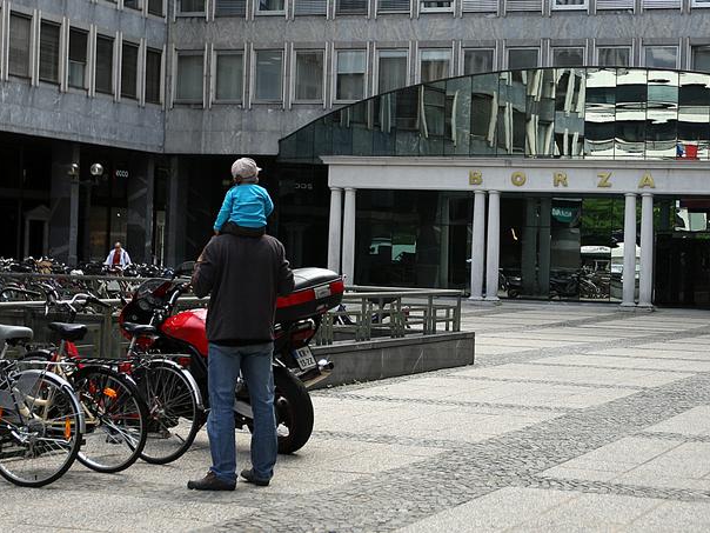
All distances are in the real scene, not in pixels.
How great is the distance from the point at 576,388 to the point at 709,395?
1.51m

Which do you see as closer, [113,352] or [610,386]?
[113,352]

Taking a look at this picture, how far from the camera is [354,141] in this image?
59.3 meters

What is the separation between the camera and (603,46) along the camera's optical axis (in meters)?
63.0

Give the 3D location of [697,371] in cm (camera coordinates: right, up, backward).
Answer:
(477, -146, -2576)

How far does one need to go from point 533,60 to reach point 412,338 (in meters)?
41.6

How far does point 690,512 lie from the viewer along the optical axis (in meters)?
11.0

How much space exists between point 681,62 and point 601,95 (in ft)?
24.8

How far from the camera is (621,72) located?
55200 millimetres

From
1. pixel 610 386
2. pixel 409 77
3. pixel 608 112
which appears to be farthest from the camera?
pixel 409 77

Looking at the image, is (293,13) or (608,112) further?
(293,13)

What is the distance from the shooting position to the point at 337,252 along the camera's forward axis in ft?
192

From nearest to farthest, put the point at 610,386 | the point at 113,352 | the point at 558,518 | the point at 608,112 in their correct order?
the point at 558,518
the point at 113,352
the point at 610,386
the point at 608,112

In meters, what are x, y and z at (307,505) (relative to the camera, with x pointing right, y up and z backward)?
(-0.28, -1.42, -10.99)

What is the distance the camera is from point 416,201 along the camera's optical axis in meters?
59.9

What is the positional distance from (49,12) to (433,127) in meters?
12.4

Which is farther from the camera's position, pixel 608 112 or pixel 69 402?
pixel 608 112

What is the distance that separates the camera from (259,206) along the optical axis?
11938mm

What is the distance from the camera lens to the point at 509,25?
2523 inches

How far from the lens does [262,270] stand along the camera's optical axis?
11.8 m

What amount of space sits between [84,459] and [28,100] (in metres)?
45.2

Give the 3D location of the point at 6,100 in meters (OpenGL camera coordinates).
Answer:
(-10.34, 4.92, -54.94)

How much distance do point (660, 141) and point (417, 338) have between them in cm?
3237
